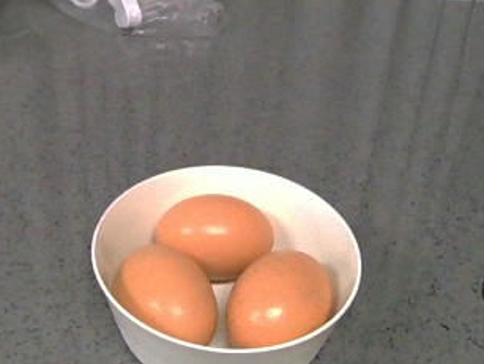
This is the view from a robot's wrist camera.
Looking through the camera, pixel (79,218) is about 363 millimeters away.
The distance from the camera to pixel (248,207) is 312 millimeters.
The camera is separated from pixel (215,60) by 555 millimeters.
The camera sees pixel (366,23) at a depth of 652 millimeters.
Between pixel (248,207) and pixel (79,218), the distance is 110 millimeters.
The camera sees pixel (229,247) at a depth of 299 millimeters.
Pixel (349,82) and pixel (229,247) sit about 280 millimeters from each other.
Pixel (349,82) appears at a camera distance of 536 millimeters.
